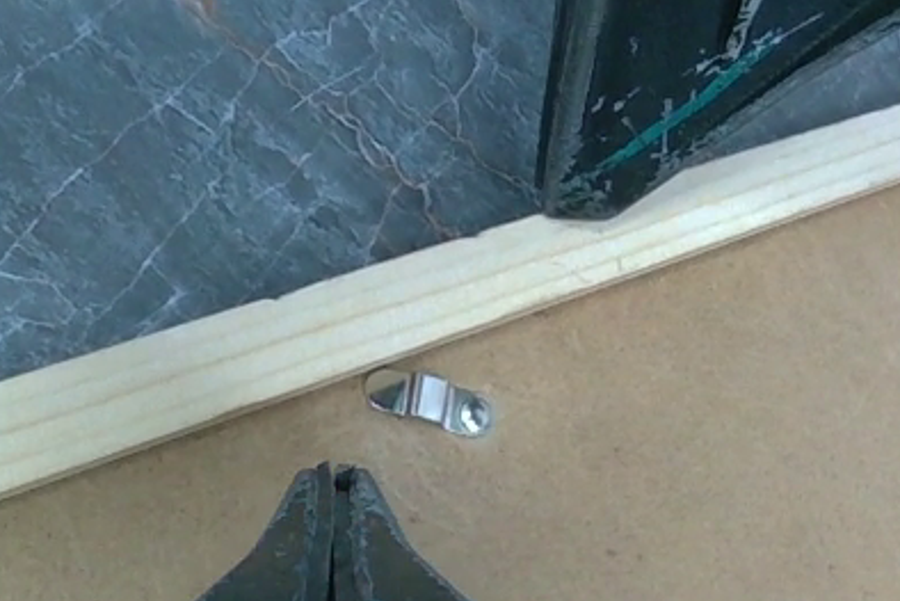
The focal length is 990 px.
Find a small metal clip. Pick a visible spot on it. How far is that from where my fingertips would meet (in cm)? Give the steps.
Where the fingertips would meet: at (333, 490), depth ≈ 15.0 cm
Small metal clip: at (419, 396), depth ≈ 16.4 cm
Forward = object depth - fingertip depth = 16.4 - 15.0 = 1.4 cm
Right of the fingertips ≈ 1.4 cm
Down from the fingertips ≈ -1.4 cm
Total distance = √(forward² + right² + down²) = √(1.4² + 1.4² + (-1.4)²) = 2.4 cm
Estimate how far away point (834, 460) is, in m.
0.186
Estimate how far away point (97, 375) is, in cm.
14.3
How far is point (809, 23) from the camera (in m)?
0.139
